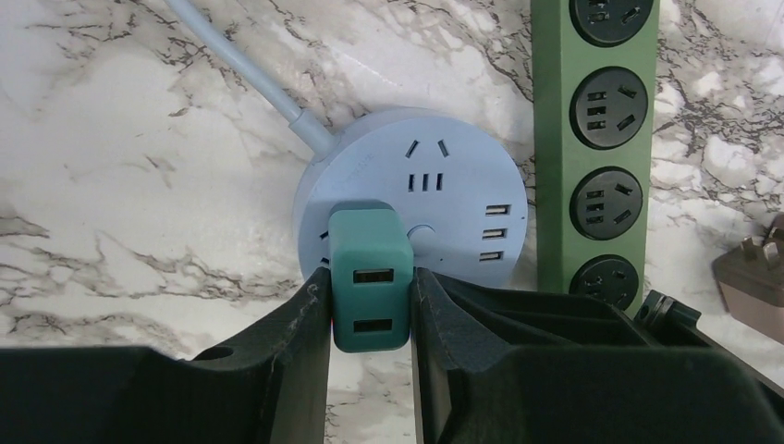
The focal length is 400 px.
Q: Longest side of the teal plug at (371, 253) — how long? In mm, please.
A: 53 millimetres
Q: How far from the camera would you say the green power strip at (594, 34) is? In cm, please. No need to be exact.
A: 17 centimetres
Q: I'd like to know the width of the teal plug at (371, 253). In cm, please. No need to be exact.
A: 3 centimetres
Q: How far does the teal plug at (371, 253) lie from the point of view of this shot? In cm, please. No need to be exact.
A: 13 centimetres
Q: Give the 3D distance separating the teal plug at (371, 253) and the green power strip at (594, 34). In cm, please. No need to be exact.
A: 14 centimetres
